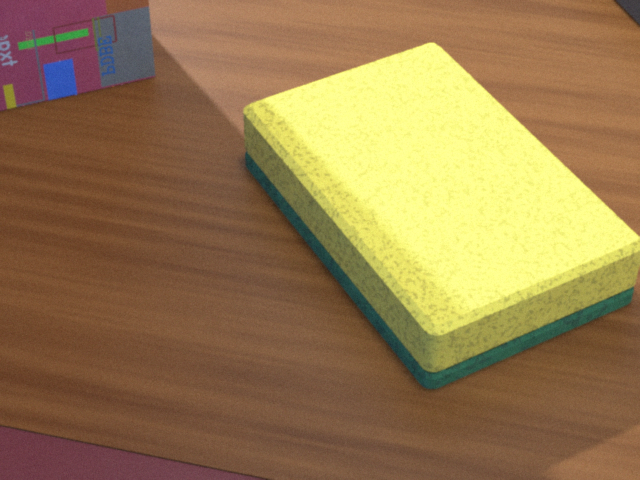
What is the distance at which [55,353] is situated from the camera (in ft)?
1.29

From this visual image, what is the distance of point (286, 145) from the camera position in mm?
419

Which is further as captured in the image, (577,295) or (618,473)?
(577,295)

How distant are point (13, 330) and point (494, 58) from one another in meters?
0.19

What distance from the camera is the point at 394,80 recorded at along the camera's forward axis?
1.451 ft

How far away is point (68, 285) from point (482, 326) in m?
0.12

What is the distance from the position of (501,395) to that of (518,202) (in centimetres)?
5.6

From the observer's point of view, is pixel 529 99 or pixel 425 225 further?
pixel 529 99

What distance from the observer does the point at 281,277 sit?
1.358 ft

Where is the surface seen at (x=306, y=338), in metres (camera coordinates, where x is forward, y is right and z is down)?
(0.397, -0.004, 0.027)

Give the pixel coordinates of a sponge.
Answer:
(439,212)

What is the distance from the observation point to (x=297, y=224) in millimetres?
425

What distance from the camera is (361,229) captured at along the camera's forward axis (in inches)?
15.48

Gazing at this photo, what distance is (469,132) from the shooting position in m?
0.42

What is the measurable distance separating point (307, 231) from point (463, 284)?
0.06m

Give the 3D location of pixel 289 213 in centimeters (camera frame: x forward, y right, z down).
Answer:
(42.8, -0.9, -0.8)

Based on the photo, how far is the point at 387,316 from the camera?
15.26 inches

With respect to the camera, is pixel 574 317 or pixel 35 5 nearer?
pixel 574 317
